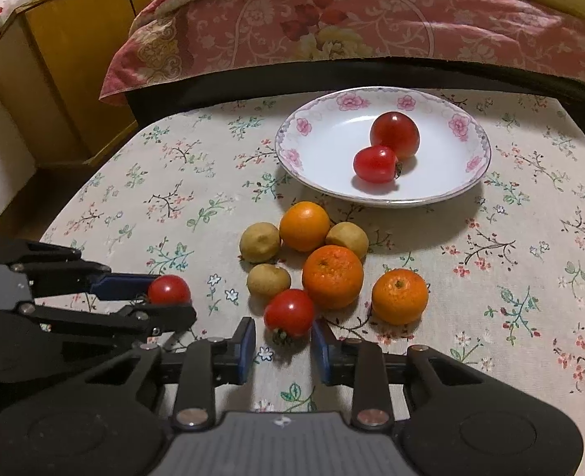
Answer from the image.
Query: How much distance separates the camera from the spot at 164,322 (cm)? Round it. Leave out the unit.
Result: 16
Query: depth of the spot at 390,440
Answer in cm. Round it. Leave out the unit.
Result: 5
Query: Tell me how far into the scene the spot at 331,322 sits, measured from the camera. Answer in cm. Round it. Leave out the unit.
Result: 18
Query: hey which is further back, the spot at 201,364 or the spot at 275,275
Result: spot at 275,275
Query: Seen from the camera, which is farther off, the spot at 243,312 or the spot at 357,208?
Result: spot at 357,208
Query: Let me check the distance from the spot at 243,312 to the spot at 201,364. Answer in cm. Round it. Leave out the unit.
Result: 11
